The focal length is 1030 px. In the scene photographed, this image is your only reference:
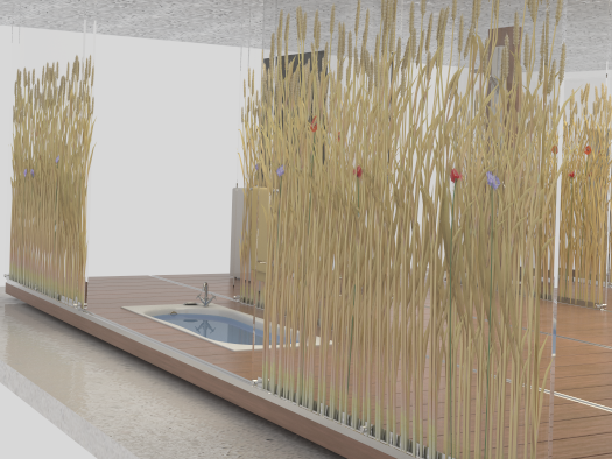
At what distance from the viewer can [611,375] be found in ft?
17.9

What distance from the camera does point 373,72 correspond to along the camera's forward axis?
13.0 feet

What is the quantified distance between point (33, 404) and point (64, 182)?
2.11 meters

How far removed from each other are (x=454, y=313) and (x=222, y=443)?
4.57 feet

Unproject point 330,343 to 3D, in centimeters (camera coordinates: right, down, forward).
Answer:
(10, 46, 423)

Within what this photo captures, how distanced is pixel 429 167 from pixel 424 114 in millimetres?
189

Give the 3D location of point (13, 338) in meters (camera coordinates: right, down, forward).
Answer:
(-1.91, 0.71, 6.70)

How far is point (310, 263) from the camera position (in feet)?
14.3

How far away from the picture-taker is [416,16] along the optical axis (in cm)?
372

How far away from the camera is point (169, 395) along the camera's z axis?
17.4ft

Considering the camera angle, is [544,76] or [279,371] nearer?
[544,76]

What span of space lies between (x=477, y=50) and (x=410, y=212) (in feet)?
2.14

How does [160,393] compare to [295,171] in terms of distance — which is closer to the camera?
[295,171]

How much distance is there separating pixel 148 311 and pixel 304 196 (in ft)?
9.68

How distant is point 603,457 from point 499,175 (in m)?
1.24

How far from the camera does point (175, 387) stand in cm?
549

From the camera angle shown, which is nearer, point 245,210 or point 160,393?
point 160,393

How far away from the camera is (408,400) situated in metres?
3.79

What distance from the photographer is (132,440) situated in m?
4.44

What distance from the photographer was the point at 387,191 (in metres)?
3.88

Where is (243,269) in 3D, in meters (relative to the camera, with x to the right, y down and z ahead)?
(-0.46, 0.29, 7.53)

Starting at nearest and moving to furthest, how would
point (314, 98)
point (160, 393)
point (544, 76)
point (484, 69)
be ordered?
1. point (544, 76)
2. point (484, 69)
3. point (314, 98)
4. point (160, 393)

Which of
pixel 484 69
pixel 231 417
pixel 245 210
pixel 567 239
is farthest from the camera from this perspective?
pixel 567 239
